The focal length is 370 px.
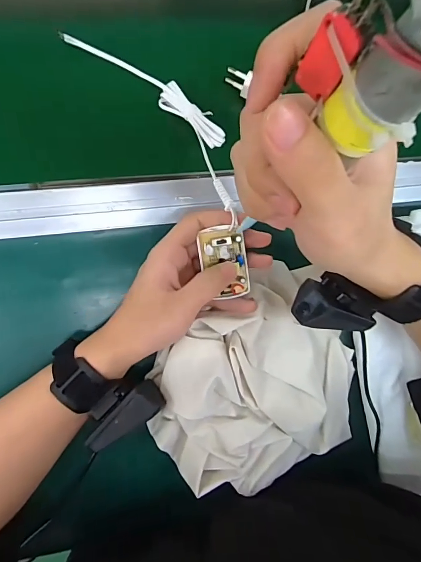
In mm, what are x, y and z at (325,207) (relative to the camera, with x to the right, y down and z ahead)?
(45, -29, 147)

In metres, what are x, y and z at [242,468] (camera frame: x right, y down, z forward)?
(0.029, 0.171, 0.341)

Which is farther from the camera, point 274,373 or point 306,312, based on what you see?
point 274,373

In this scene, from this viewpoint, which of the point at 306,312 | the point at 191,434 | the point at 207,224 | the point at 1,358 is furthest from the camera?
the point at 1,358

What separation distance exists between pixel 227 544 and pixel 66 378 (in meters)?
0.210

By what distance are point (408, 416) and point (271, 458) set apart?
13.8 centimetres

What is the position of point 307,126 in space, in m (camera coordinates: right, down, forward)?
(0.035, -0.055, 0.134)

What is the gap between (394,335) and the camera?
367 mm

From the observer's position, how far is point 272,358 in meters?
0.345

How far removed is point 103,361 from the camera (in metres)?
0.290

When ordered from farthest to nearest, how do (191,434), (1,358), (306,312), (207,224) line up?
(1,358)
(191,434)
(207,224)
(306,312)

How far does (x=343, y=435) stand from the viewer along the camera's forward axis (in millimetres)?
382

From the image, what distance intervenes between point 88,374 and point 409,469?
31.3cm

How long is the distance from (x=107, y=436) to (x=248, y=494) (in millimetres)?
144

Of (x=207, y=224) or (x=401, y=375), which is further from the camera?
(x=401, y=375)

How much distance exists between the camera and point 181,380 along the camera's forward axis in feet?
1.052

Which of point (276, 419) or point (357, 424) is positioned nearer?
point (276, 419)

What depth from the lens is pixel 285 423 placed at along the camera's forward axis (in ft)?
1.129

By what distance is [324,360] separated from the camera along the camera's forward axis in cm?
36.5

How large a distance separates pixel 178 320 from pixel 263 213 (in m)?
0.116

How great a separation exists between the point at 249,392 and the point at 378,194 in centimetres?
21.8

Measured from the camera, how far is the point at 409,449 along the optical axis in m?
0.357

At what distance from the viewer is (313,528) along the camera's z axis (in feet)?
1.076
